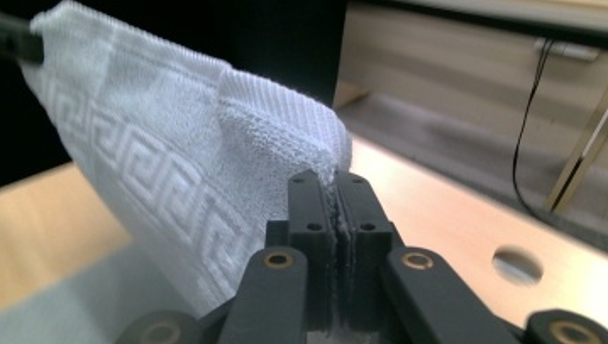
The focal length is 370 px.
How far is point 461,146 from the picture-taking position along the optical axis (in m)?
1.809

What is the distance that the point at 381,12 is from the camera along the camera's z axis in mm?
1557

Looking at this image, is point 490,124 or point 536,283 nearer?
point 536,283

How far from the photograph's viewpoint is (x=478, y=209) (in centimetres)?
48.4

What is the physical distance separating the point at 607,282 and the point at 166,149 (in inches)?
18.01

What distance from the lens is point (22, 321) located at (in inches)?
13.48

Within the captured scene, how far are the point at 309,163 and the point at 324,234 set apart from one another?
5.0cm

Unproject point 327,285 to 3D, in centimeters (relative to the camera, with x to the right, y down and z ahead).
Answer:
(0.5, 2.5, 8.2)

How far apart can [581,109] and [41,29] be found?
1.495 meters

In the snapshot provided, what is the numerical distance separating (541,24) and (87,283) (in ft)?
4.337

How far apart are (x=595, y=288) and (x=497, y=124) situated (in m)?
1.197

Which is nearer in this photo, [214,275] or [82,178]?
[214,275]

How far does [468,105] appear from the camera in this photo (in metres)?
1.491

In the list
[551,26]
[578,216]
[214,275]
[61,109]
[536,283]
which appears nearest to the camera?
[214,275]

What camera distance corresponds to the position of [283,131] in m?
0.142

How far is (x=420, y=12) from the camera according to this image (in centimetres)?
139.4

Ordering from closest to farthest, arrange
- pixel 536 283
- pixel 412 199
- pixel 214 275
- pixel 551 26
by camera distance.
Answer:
pixel 214 275 < pixel 536 283 < pixel 412 199 < pixel 551 26

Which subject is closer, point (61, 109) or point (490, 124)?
point (61, 109)

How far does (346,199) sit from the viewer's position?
9.3cm

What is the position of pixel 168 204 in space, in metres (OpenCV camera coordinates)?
(-0.066, 0.016, 0.178)

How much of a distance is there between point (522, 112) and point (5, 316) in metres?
1.540

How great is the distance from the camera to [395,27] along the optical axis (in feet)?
5.076

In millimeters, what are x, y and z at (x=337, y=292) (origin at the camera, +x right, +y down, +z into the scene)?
(8, 28, 87)
